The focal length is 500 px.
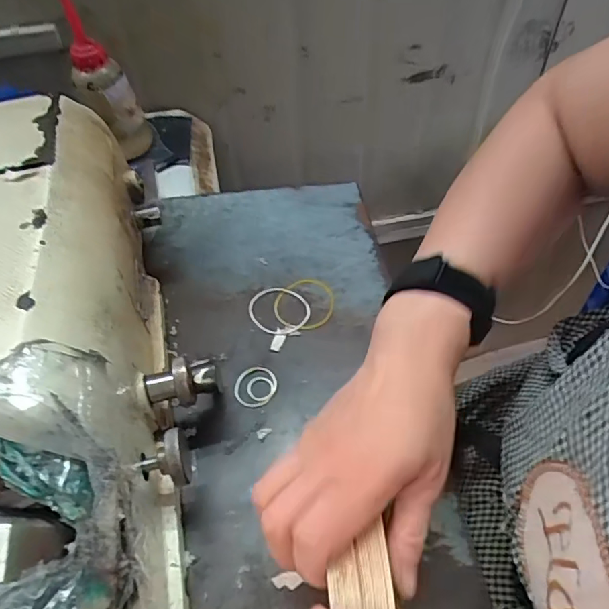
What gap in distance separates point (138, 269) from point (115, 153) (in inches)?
4.42

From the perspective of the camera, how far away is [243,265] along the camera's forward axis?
47.3 centimetres

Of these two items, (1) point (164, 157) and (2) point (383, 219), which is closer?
(1) point (164, 157)

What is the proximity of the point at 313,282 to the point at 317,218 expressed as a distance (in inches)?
3.35

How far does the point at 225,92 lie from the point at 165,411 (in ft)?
1.467

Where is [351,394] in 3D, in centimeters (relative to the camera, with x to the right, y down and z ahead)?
(2.5, 4.9, 26.9)

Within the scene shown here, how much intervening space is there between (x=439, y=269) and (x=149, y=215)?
25.7 cm

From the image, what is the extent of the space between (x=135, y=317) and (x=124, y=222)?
87mm

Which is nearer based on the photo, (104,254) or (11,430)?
(11,430)

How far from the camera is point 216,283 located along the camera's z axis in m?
0.461

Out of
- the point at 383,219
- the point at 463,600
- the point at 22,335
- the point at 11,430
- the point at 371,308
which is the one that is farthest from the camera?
the point at 383,219

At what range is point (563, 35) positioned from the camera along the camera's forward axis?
2.163ft

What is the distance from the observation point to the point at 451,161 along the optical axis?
79.9 centimetres

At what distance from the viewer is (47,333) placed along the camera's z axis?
26.7cm

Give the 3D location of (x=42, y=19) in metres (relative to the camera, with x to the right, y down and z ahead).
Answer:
(-0.289, -0.314, 0.546)

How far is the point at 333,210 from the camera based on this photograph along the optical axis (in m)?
0.515

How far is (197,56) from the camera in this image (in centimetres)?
59.1

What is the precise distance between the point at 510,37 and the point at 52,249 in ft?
2.015

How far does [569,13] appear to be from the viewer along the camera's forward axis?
2.086 feet

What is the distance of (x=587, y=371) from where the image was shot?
231 mm

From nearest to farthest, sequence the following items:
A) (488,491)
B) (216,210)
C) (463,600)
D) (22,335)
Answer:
(22,335)
(463,600)
(488,491)
(216,210)

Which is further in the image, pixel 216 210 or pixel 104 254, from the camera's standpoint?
pixel 216 210

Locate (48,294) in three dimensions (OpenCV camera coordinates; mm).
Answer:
(-145, -6, 281)
